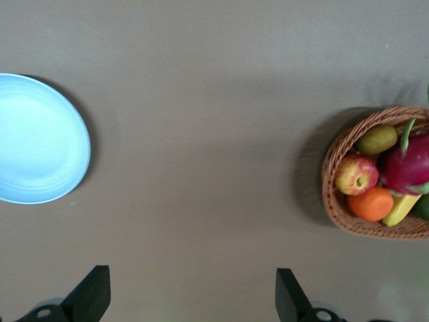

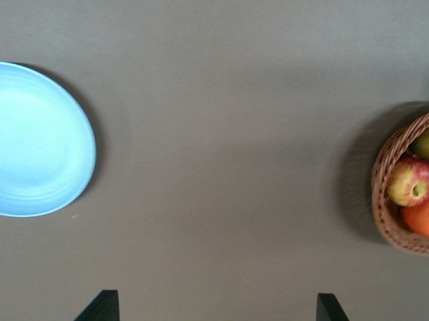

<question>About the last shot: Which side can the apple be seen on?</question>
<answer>right</answer>
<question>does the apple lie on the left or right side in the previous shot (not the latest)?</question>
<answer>right</answer>
